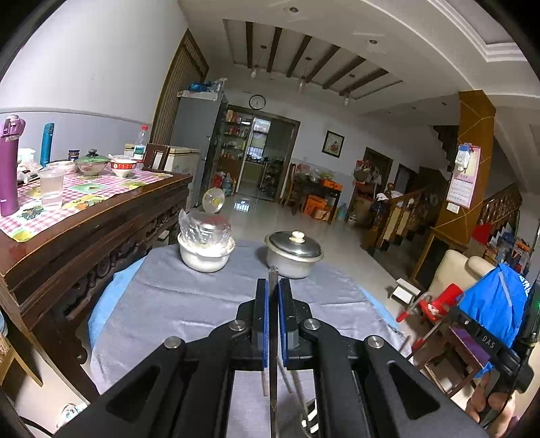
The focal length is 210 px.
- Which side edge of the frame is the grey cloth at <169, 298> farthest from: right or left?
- Right.
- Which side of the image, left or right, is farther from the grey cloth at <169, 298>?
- Right.
